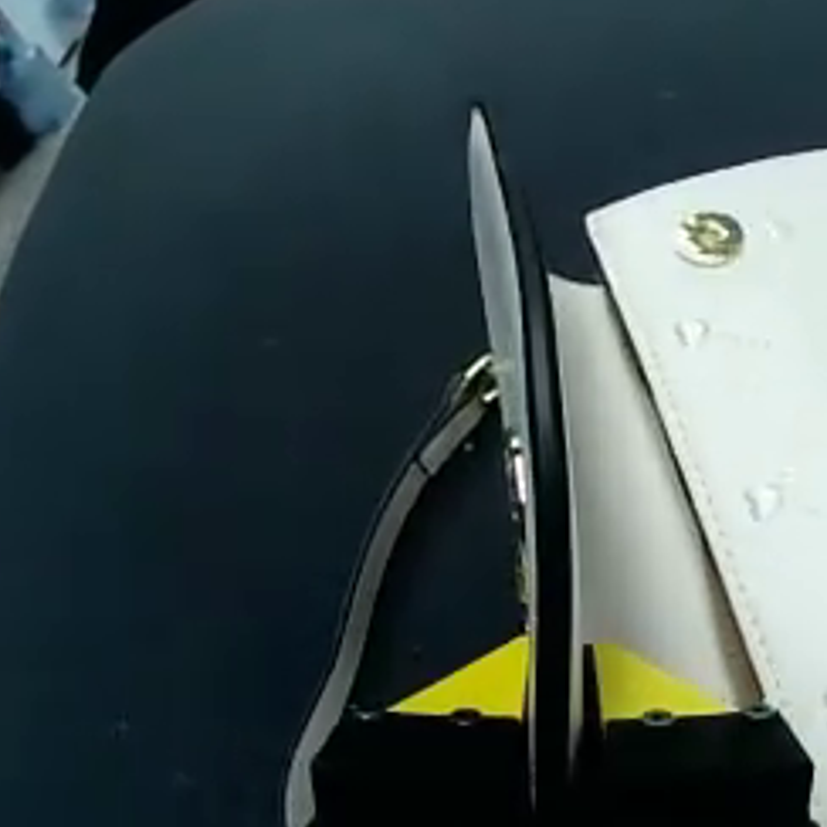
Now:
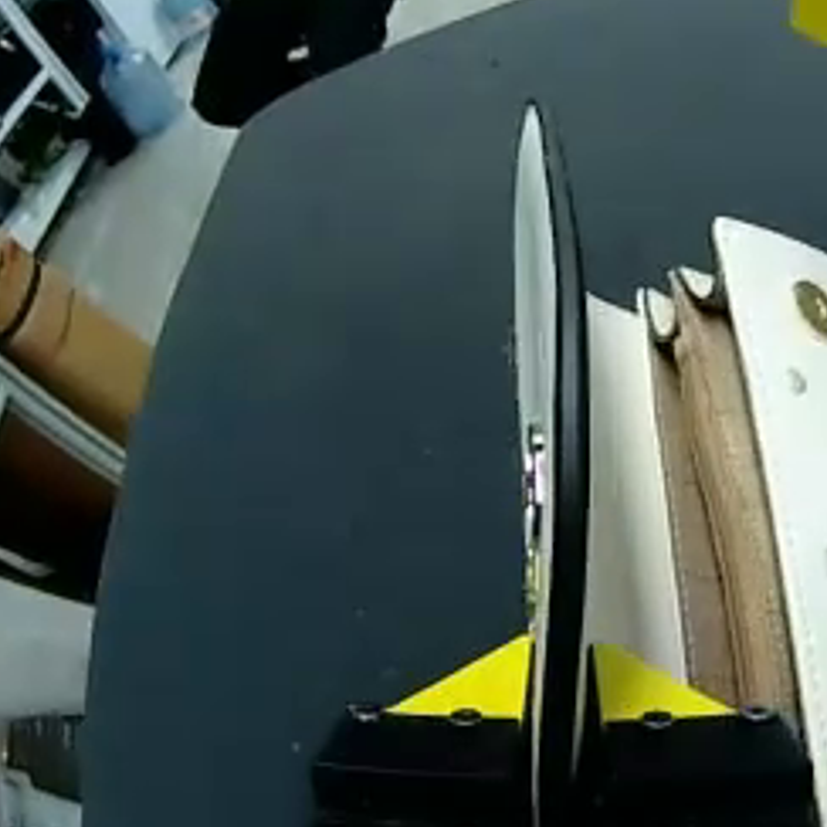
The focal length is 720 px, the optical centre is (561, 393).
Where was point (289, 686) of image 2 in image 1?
[113, 650]
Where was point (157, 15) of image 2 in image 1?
[50, 11]
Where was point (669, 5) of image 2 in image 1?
out of view
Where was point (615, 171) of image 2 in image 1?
[494, 29]
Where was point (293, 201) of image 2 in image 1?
[147, 118]
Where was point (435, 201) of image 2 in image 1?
[294, 87]
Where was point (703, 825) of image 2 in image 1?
on the gripper
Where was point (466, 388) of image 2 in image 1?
[317, 263]
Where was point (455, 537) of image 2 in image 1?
[301, 437]
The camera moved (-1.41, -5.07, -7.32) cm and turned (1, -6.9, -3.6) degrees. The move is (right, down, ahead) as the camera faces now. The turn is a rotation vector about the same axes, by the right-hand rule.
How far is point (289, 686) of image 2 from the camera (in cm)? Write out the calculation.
Match in image 1: (113, 650)
Lens distortion: too large to triangulate
Depth by eye ≈ 30.3 cm
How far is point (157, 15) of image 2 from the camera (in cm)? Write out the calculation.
Match in image 1: (50, 11)
Lens distortion: too large to triangulate
Depth by eye ≈ 336.9 cm
